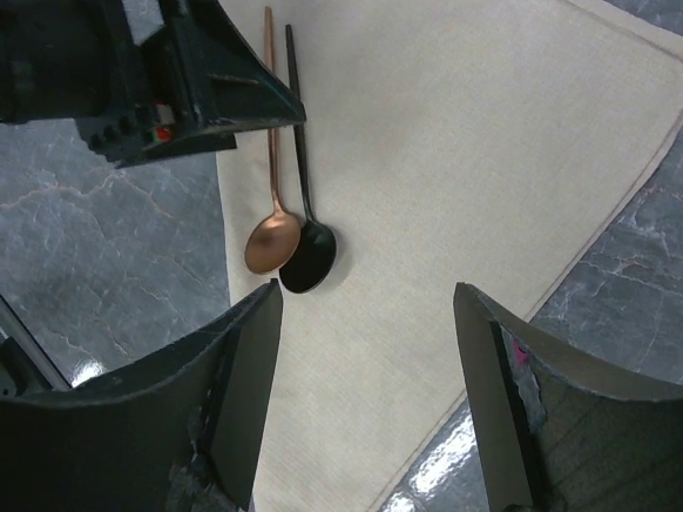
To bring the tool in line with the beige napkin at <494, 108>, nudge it right.
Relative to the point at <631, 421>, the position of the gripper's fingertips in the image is higher.
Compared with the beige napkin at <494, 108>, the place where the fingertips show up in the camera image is lower.
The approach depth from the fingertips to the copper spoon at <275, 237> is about 13 cm.
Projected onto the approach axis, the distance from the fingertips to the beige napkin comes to 18 cm.
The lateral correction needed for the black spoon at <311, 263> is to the left.
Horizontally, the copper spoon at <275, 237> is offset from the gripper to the left.
